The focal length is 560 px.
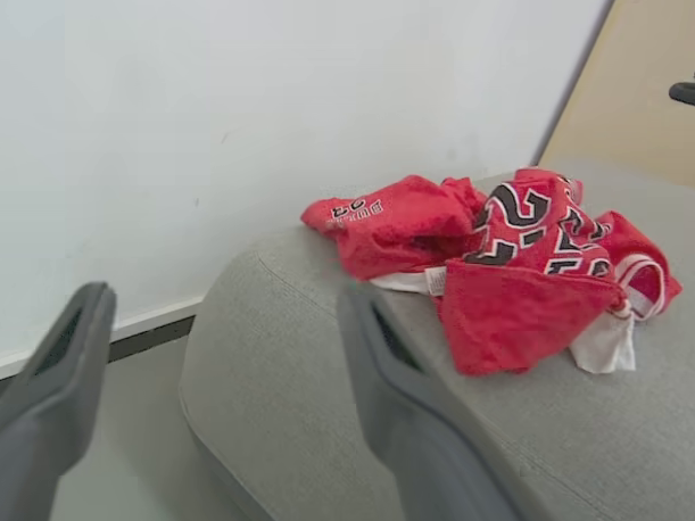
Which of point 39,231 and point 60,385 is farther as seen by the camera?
point 39,231

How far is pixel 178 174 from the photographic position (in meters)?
0.722

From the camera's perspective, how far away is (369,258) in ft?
1.648

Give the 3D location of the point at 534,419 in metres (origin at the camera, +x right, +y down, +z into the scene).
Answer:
(0.132, 0.116, 0.444)

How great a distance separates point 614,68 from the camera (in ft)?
4.740

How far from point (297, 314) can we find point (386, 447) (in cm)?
43.0

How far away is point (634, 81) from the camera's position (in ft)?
4.669

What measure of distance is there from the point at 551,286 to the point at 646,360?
0.138m

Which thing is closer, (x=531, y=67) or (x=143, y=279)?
(x=143, y=279)

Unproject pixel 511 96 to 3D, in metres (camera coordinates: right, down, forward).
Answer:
(0.377, -0.389, 1.426)

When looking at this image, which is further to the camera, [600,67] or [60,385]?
[600,67]

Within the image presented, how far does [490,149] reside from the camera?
1.501m

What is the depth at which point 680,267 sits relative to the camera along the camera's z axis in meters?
0.678

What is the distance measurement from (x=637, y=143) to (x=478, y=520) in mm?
1545

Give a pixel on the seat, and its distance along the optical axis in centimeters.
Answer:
(678, 469), 42.7 centimeters

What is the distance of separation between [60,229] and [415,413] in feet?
2.106

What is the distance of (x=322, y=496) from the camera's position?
0.498 metres

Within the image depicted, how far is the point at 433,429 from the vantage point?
76 millimetres
